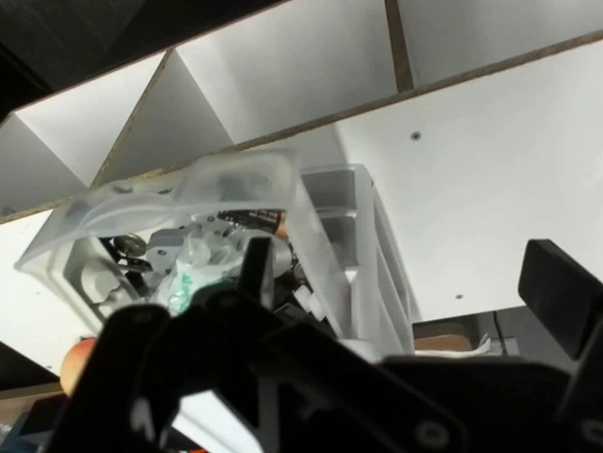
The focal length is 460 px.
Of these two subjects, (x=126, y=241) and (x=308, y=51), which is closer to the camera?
(x=126, y=241)

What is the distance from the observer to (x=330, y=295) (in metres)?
0.260

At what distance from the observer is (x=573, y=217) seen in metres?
0.407

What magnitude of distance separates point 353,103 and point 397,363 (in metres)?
0.622

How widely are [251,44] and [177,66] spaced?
0.346 feet

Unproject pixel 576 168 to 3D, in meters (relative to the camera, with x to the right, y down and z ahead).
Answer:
(0.224, -0.047, 0.369)

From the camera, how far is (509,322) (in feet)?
4.418

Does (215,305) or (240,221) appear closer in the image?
(215,305)

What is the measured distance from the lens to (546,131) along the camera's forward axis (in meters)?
0.346

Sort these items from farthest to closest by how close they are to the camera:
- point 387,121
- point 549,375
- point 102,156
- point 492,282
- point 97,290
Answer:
1. point 102,156
2. point 492,282
3. point 387,121
4. point 97,290
5. point 549,375

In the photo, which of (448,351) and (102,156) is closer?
(448,351)

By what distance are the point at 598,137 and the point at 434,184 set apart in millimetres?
126

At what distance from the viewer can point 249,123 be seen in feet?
2.357

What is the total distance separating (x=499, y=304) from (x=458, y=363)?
0.461 metres

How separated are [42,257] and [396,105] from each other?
0.251 metres

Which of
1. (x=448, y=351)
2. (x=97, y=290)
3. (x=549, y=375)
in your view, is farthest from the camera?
(x=448, y=351)

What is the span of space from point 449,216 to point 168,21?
570 mm

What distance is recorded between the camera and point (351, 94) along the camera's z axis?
2.193ft

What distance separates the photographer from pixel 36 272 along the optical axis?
0.841ft

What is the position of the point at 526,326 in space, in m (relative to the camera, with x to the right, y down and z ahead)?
(0.659, 0.292, 1.326)

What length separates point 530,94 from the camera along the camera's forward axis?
32.5 cm

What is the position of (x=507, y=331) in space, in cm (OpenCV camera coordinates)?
(60.7, 31.0, 133.5)

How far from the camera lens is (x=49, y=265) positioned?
26.2cm
